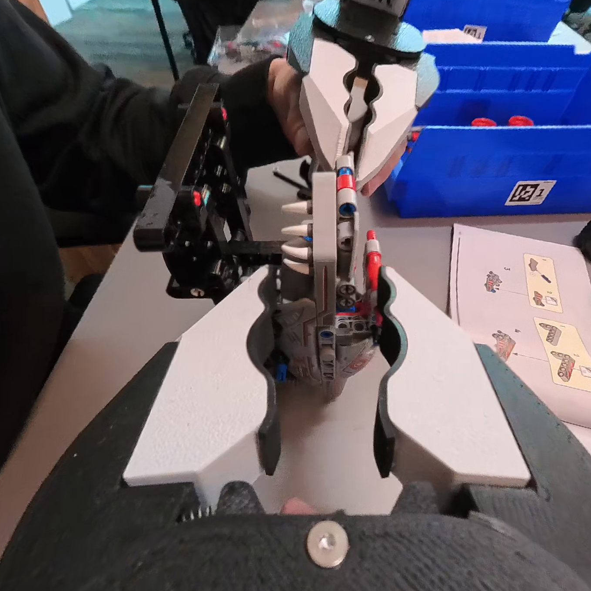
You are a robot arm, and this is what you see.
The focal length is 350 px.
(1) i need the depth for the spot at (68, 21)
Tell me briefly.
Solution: Depth: 3303 millimetres.
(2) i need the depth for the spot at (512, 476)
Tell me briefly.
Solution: Depth: 58 millimetres.
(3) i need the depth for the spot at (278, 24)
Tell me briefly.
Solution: Depth: 749 millimetres.
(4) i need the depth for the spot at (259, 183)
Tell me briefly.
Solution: Depth: 416 millimetres.
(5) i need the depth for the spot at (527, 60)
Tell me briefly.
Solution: Depth: 416 millimetres.
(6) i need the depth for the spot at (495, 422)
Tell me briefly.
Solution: Depth: 68 millimetres.
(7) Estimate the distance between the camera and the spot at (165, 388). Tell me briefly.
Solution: Depth: 81 millimetres.
